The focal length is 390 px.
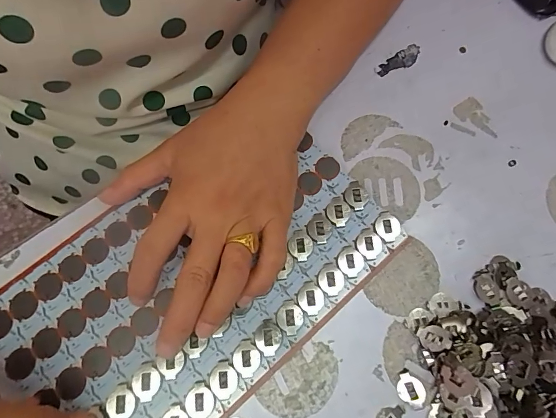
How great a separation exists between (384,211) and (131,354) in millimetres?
191

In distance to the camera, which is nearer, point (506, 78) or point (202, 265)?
point (202, 265)

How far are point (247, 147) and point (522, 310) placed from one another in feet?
0.672

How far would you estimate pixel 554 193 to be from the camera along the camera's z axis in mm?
284

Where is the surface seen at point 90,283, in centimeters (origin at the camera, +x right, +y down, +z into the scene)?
(-12.6, 4.9, 26.5)

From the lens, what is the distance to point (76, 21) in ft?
0.647

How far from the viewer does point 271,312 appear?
0.259 m

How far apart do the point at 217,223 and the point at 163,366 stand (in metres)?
0.096

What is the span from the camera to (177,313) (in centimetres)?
23.7

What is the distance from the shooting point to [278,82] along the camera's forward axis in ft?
0.839

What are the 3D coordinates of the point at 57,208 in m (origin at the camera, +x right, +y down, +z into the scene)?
(-0.221, -0.002, 0.389)

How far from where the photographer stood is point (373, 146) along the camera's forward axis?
0.294 metres

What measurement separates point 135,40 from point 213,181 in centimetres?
9.5

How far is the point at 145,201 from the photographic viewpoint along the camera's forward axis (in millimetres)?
281

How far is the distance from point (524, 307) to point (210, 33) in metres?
0.272

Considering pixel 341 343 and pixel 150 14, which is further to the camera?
pixel 341 343

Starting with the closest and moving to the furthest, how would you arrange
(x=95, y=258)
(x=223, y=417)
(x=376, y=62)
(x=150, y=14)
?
(x=150, y=14), (x=223, y=417), (x=95, y=258), (x=376, y=62)

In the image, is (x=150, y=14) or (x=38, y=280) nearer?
(x=150, y=14)

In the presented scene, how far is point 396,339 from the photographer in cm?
25.7

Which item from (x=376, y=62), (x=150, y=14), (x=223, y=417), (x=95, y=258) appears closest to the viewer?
(x=150, y=14)

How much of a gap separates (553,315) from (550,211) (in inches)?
2.93

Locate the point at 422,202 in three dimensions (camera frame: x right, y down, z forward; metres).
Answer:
(0.106, -0.006, 0.282)

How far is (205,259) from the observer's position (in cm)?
23.4
